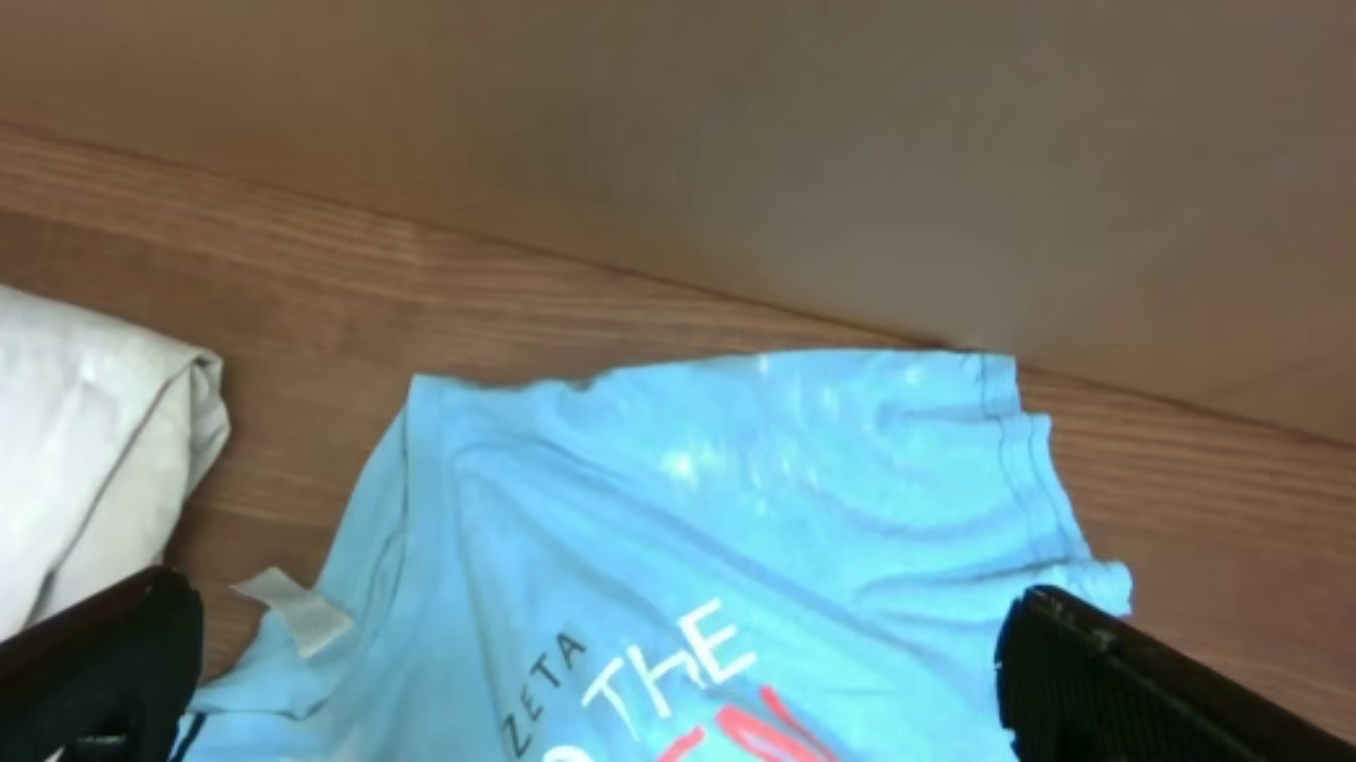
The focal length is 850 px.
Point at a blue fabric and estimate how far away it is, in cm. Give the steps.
Location: (683, 563)
Edges: (326, 566), (1117, 566)
Size in the image = 1117 - 326 = 791 px
True size ~ 38.9 cm
Depth = focal length * true size / size in the image = 850 * 38.9 / 791 = 41.8 cm
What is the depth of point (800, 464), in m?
0.43
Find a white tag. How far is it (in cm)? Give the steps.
Location: (311, 617)
Edges: (261, 572), (331, 642)
Size in the image = sqrt((331 - 261)**2 + (642 - 572)**2) = 99 px
True size ~ 4.6 cm
Depth = focal length * true size / size in the image = 850 * 4.6 / 99 = 39.5 cm
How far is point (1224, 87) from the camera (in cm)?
23.7
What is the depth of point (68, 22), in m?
0.34
